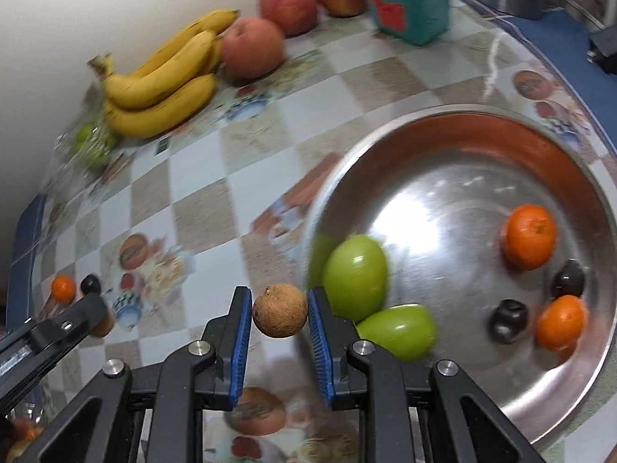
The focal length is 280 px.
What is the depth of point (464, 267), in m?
0.151
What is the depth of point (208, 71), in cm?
29.8
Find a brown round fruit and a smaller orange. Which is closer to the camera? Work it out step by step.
Brown round fruit: pixel (279, 309), depth ~ 11.4 cm
Smaller orange: pixel (61, 287), depth ~ 28.2 cm
Depths: 11.4 < 28.2
Closer: brown round fruit
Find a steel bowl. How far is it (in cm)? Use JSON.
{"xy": [435, 183], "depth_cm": 17.4}
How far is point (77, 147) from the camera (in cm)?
37.8
